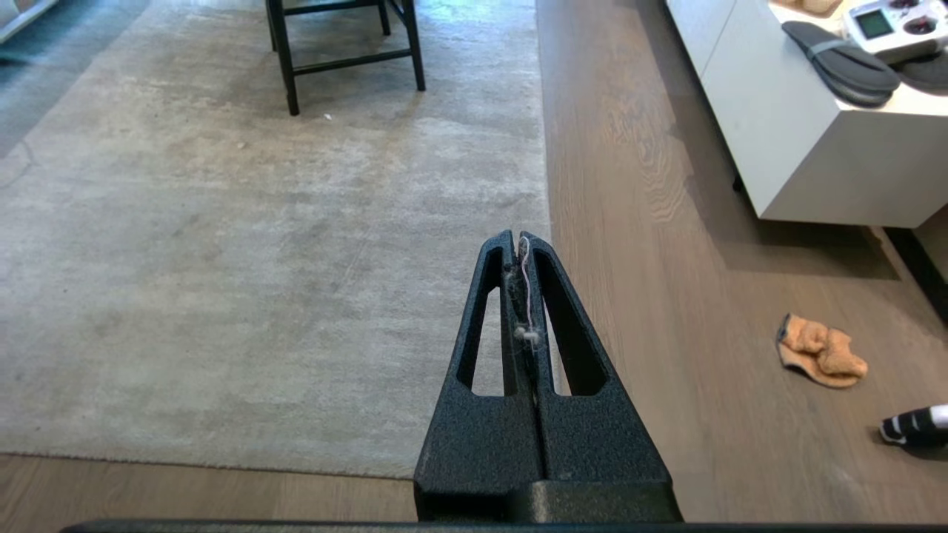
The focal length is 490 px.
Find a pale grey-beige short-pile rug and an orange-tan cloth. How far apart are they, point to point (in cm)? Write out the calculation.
Pale grey-beige short-pile rug: at (241, 239), depth ≈ 115.4 cm
Orange-tan cloth: at (811, 343), depth ≈ 102.9 cm
Offset in the image plane ≈ 129.8 cm
Depth offset = 115.4 - 102.9 = 12.5 cm
Straight-line distance = √(offset in the image plane² + depth offset²) = √(129.8² + 12.5²) = 130.4 cm
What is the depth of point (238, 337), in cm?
100.5
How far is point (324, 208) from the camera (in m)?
1.226
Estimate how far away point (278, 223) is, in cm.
118.8
